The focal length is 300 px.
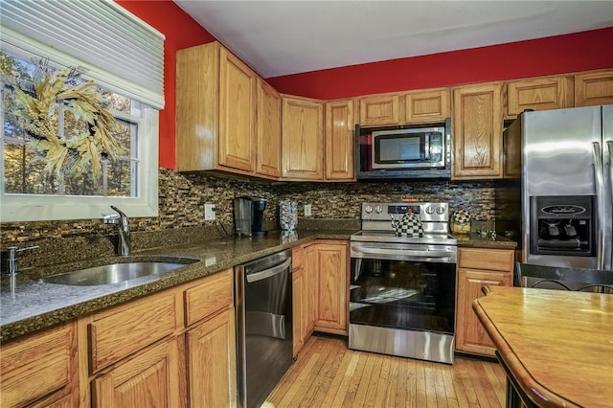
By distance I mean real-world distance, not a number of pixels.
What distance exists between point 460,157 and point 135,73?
243 cm

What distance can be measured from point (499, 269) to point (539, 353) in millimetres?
1669

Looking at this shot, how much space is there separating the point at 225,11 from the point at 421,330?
2758 mm

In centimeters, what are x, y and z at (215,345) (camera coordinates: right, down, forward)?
(-42, 65, 136)

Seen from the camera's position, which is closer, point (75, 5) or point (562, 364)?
point (562, 364)

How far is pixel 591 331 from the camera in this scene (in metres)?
0.85

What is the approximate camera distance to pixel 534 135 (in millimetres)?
1987

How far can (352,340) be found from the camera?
244 cm

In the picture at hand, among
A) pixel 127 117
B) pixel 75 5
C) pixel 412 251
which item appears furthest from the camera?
pixel 412 251

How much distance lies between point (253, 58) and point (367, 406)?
2956 mm

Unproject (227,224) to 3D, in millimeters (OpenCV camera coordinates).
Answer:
(-646, 168, 2428)

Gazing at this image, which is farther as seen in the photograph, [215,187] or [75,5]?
[215,187]

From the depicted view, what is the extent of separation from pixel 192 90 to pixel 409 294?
2.13 meters

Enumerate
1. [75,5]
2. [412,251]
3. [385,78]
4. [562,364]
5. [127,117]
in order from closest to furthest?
[562,364] → [75,5] → [127,117] → [412,251] → [385,78]

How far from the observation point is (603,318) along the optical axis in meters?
0.95

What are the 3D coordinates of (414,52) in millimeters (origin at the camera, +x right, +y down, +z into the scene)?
(1008, -1420, 2779)

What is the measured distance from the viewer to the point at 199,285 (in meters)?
1.26

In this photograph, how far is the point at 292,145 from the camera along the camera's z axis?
277cm

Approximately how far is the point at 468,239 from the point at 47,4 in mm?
2822

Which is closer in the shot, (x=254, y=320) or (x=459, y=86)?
(x=254, y=320)

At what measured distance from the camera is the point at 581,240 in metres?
1.92

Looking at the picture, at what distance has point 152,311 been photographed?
40.9 inches

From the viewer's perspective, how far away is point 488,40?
257 centimetres
